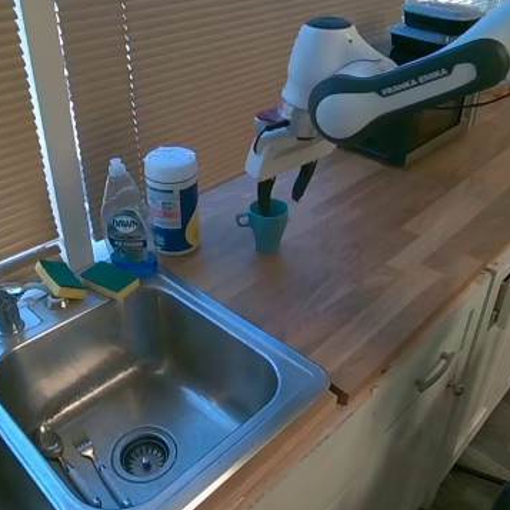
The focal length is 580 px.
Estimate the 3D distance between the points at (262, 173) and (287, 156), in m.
0.057
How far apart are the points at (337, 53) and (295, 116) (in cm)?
11.8
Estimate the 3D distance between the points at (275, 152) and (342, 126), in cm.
17.0
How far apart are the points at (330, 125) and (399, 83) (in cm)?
10.4
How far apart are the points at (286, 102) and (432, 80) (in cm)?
26.0
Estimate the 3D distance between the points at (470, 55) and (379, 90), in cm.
11.4
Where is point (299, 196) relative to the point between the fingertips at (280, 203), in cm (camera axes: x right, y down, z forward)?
3.6, -1.4, 1.3
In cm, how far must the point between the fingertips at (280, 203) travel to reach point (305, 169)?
7.8
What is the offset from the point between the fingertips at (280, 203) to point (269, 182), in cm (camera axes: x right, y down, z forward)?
-2.9, -3.5, -8.6
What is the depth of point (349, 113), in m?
0.771
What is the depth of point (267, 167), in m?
0.946
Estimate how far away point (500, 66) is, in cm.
68.3
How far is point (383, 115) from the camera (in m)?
0.759
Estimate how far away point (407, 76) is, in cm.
72.4
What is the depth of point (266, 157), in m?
0.927
